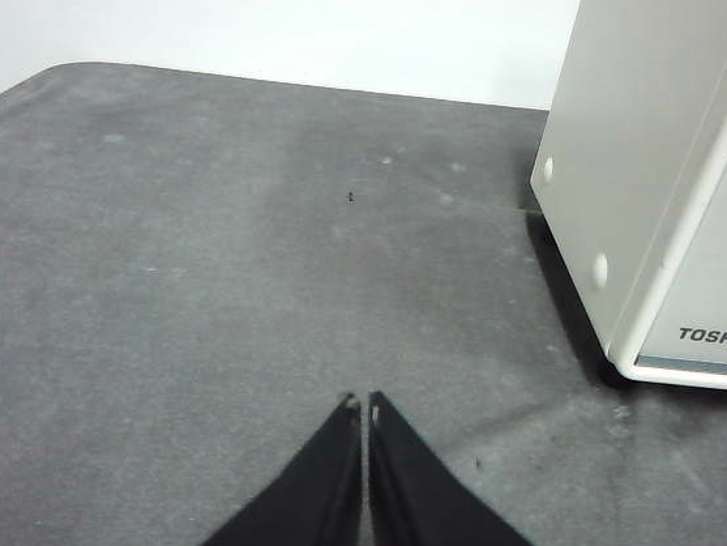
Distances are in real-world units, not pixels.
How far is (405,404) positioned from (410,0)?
19.40 inches

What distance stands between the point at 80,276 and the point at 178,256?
0.055 metres

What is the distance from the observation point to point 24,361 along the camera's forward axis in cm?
28.0

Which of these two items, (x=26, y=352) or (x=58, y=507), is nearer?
(x=58, y=507)

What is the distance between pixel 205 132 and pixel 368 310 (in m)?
0.288

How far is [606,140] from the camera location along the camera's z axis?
11.95 inches

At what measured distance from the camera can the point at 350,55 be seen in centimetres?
66.3

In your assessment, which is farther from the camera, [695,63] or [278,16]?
[278,16]

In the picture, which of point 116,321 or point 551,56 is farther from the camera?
point 551,56

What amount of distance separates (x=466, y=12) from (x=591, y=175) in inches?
15.11

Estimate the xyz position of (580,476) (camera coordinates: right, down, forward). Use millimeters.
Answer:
(93, 87, 255)

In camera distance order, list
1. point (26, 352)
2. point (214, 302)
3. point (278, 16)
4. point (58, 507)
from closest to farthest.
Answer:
point (58, 507), point (26, 352), point (214, 302), point (278, 16)

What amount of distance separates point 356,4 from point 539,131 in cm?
23.6

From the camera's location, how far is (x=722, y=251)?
9.34 inches

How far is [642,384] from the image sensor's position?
0.306 metres

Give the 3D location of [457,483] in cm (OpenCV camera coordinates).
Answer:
(1.3, 2.9, 8.2)

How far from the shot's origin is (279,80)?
0.683 meters

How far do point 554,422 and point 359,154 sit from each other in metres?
0.317

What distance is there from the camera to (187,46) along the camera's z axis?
66.9cm

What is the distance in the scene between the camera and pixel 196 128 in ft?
1.774

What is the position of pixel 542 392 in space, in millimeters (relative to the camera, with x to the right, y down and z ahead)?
(89, 59, 295)

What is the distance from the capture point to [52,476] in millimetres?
230

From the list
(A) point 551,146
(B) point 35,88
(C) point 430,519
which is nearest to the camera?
(C) point 430,519
